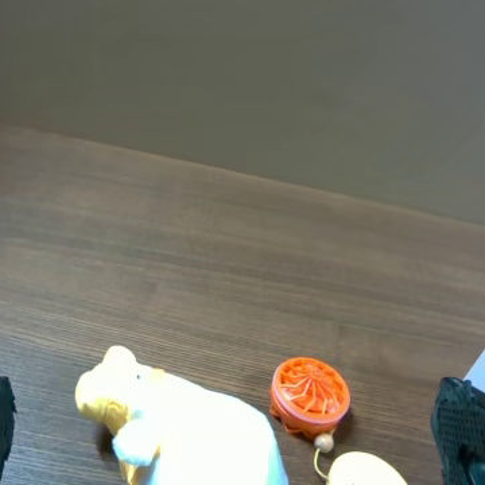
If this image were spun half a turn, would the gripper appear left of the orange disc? No
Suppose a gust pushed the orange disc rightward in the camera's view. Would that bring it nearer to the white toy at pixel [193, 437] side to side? No
